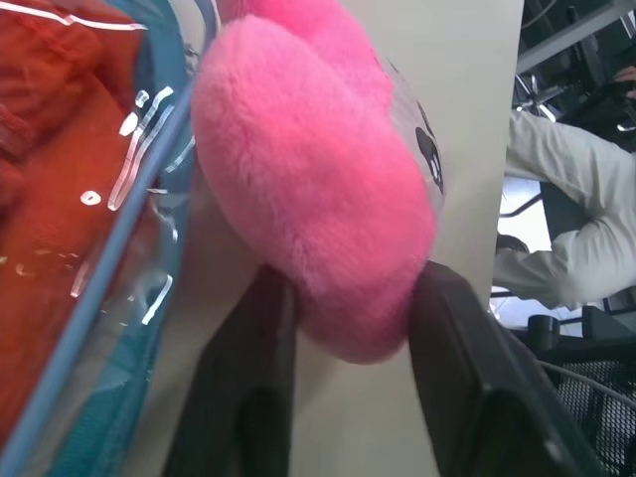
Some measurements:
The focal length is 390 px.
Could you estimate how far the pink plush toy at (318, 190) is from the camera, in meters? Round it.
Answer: 0.07 meters
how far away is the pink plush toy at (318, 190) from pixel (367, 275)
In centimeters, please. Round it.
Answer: 2 centimeters
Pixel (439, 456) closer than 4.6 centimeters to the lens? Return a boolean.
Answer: false
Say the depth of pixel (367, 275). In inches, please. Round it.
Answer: 3 inches
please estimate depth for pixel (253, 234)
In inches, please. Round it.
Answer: 3 inches
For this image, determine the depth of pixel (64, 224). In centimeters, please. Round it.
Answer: 9 centimeters
